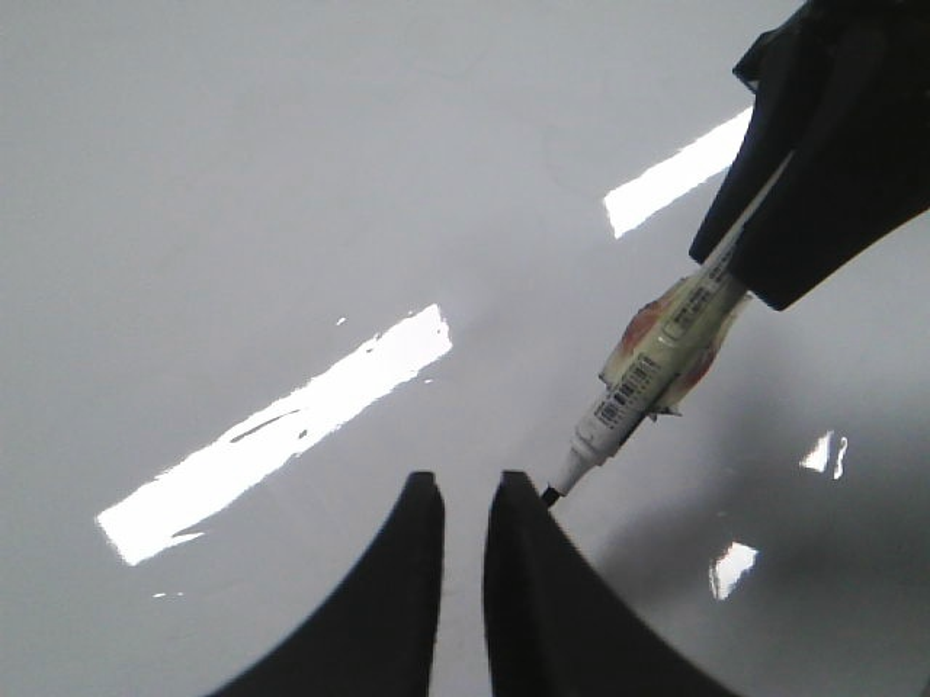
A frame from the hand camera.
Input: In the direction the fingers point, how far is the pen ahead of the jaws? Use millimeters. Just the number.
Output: 91
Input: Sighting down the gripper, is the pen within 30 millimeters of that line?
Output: No
